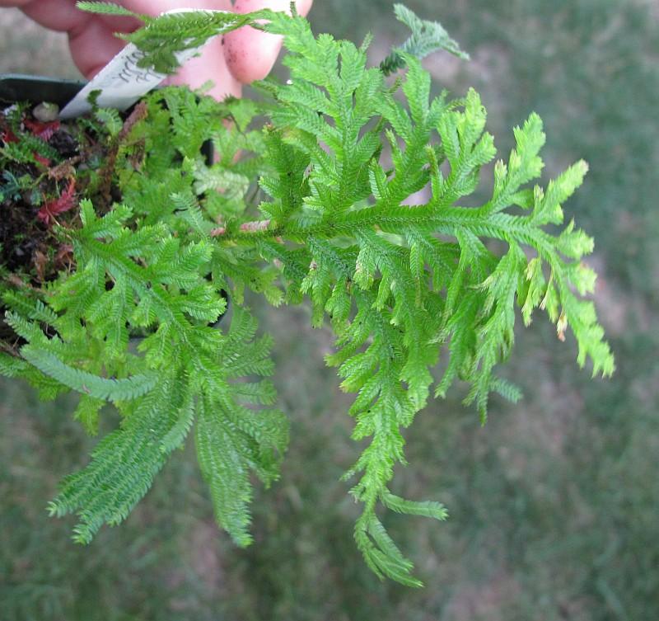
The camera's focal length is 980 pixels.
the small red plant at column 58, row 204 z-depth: 282 mm.
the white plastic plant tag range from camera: 293 mm.
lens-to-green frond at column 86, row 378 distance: 258 mm.
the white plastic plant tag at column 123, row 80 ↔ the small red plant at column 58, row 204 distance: 43 mm.
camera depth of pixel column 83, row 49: 366 mm.
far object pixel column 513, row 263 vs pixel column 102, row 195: Pixel column 102, row 195.
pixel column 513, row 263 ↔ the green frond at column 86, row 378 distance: 115 mm.
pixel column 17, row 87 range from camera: 311 mm.
